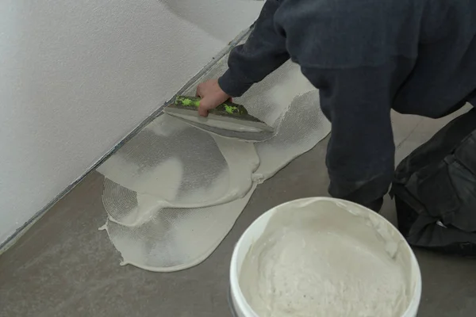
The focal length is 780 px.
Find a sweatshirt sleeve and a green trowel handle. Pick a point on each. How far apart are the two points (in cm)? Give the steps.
Sweatshirt sleeve: at (358, 130), depth ≈ 201.0 cm
Green trowel handle: at (220, 108), depth ≈ 262.9 cm
Gap in the image plane ≈ 38.4 cm
Depth gap = 262.9 − 201.0 = 61.9 cm
Total distance = √(gap in the image plane² + depth gap²) = √(38.4² + 61.9²) = 72.8 cm
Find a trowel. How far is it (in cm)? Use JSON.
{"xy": [221, 120], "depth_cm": 265.8}
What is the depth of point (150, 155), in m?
2.70
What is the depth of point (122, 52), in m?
2.60
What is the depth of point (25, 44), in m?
2.31
